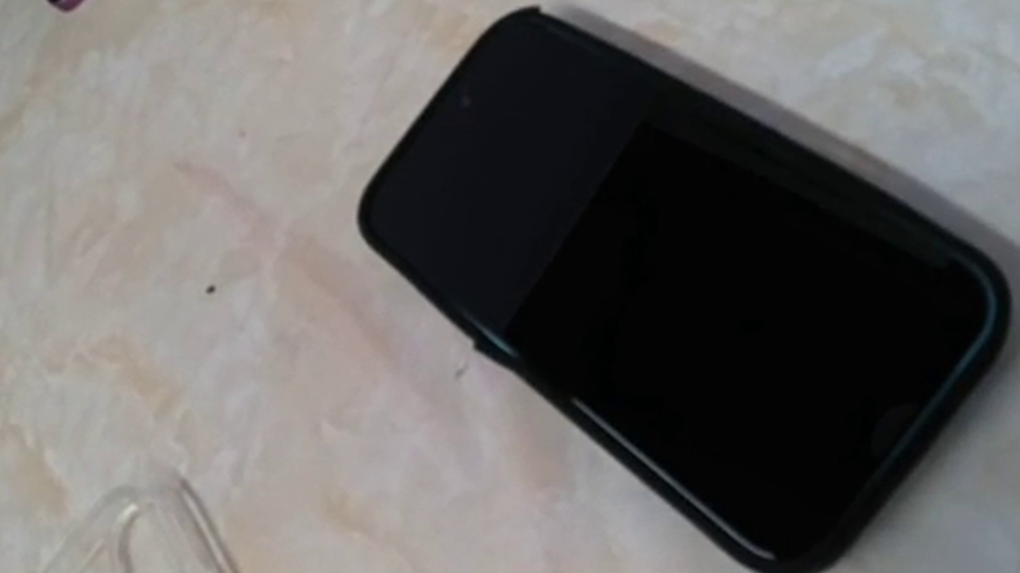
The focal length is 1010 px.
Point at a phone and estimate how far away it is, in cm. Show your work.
Position in the image: (752, 323)
Endpoints: (568, 415), (784, 137)
Size in the image = sqrt((784 - 568)^2 + (415 - 137)^2) = 352 px
Actual size: about 7.5 cm
Distance from the camera = focal length * actual size / size in the image = 1010 * 7.5 / 352 = 21.5 cm
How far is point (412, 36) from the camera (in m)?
0.291
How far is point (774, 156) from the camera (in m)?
0.205
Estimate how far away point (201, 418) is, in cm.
29.2
